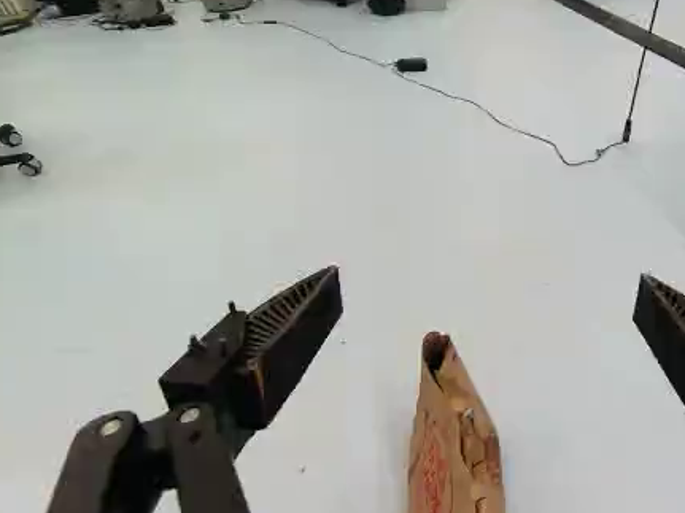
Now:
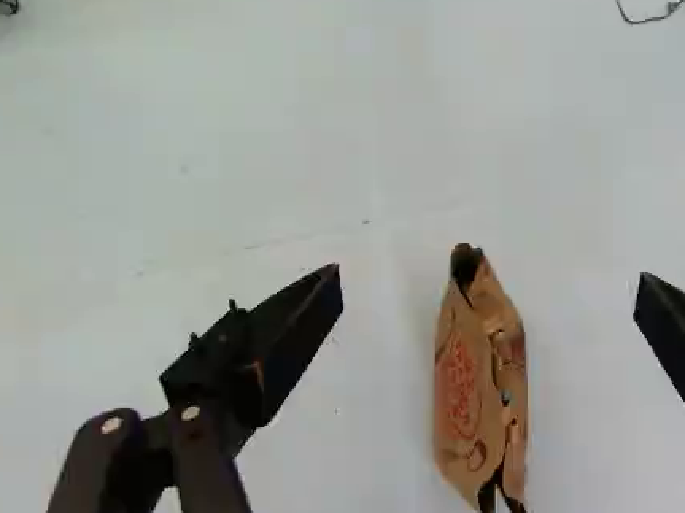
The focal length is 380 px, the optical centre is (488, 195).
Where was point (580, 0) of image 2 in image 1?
[527, 151]
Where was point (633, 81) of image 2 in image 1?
[576, 208]
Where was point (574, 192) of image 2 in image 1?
[536, 302]
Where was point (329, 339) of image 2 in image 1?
[298, 466]
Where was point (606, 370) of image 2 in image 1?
[583, 476]
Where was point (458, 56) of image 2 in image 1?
[430, 196]
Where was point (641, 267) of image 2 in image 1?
[604, 366]
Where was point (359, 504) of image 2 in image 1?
out of view
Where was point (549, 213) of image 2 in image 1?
[514, 322]
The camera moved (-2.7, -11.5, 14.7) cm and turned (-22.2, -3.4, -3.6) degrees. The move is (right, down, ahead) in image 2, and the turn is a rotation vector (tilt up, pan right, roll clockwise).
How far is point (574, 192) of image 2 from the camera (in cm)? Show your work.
Match in image 1: (536, 302)
Lens distortion: small
With the camera's turn undone = (536, 302) rotated by (22.2, 3.4, 3.6) degrees = (555, 156)
Disparity in y = 156 − 192 = -36 px
Pixels from centre = 156 − 195 = -39 px
Depth = (focal length × move down − pixels from centre × move ahead) ÷ disparity = (380 × (-11.5) − (-39) × 14.7) ÷ (-36) = (-4370 − (-573.3)) ÷ (-36) = -3796.7 ÷ (-36) = 105.5 cm
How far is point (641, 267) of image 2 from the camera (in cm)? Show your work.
Match in image 1: (604, 366)
Lens distortion: small
With the camera's turn undone = (604, 366) rotated by (22.2, 3.4, 3.6) degrees = (612, 217)
Disparity in y = 217 − 267 = -50 px
Pixels from centre = 217 − 195 = 22 px
Depth = (focal length × move down − pixels from centre × move ahead) ÷ disparity = (380 × (-11.5) − 22 × 14.7) ÷ (-50) = (-4370 − 323.4) ÷ (-50) = -4693.4 ÷ (-50) = 93.9 cm
